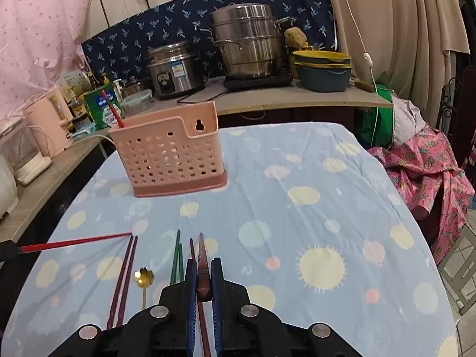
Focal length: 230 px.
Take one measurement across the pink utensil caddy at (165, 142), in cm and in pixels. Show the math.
Real size ≈ 16.0 cm
Edges: (160, 110), (175, 194)
Size in pixels = √((175 - 160)² + (194 - 110)²) = 85 px
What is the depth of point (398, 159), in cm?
62.8
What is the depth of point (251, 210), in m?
0.351
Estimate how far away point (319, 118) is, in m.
0.742
